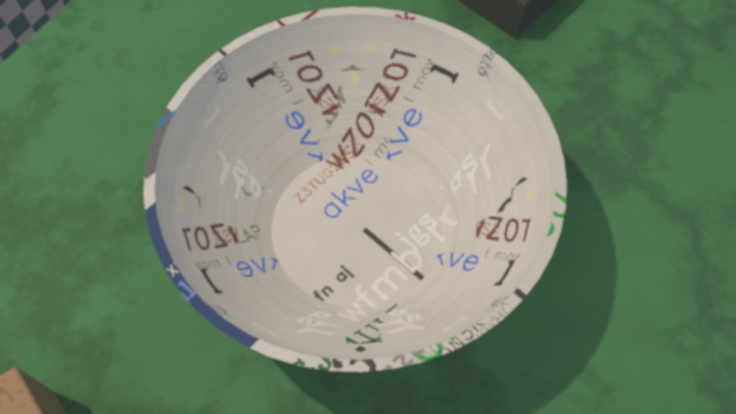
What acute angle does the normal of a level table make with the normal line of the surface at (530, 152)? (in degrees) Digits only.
60
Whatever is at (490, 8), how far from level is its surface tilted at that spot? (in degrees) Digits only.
90
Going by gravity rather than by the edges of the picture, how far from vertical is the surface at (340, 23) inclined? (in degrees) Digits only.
22
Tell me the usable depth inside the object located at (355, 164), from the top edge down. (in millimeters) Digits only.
55
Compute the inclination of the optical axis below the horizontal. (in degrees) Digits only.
62
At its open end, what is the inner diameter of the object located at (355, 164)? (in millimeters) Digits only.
159
